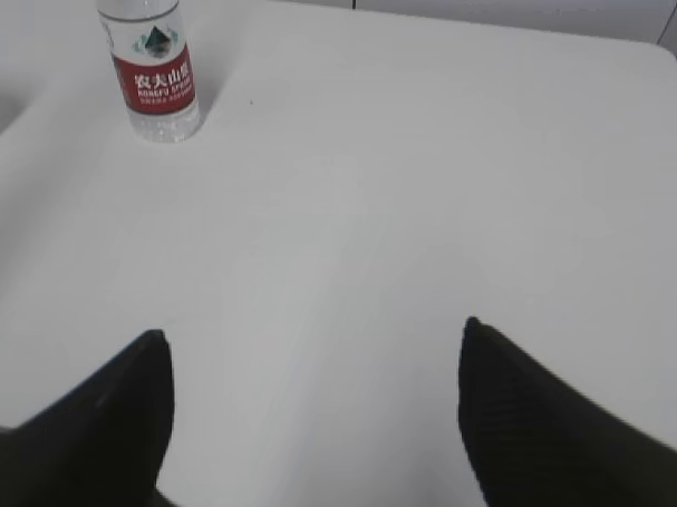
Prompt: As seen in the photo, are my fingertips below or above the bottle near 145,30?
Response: below

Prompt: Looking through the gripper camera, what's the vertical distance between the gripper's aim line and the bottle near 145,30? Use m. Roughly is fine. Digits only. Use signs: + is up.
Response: 0.05

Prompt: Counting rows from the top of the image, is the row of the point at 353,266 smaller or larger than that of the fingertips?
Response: smaller

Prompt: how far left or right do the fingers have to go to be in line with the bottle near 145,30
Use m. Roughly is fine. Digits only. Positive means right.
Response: -0.12

